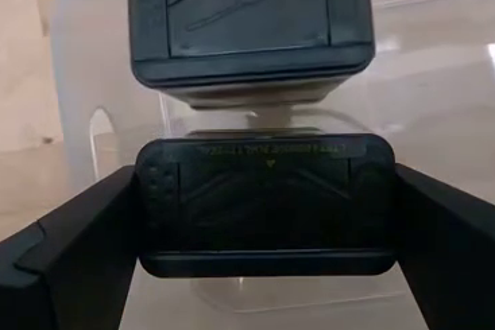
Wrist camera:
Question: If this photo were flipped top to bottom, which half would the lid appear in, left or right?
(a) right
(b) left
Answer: b

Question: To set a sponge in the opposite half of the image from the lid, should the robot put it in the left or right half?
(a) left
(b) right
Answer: b

